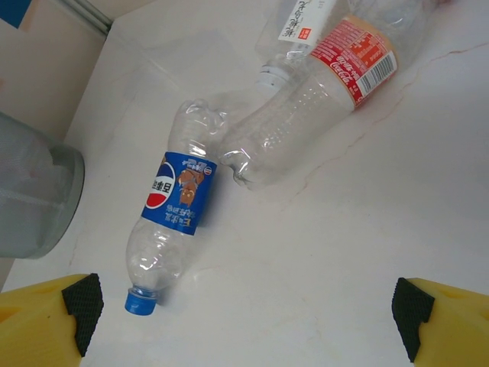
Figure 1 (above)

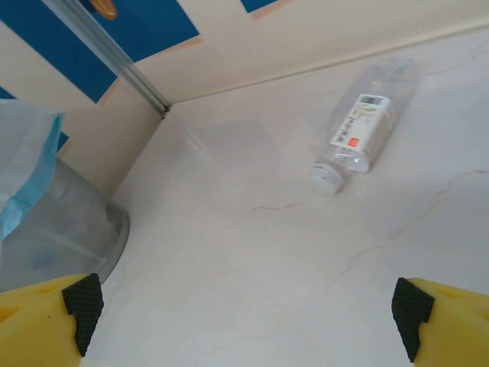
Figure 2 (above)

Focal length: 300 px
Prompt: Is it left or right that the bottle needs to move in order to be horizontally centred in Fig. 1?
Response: right

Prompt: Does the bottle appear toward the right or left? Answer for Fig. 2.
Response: right

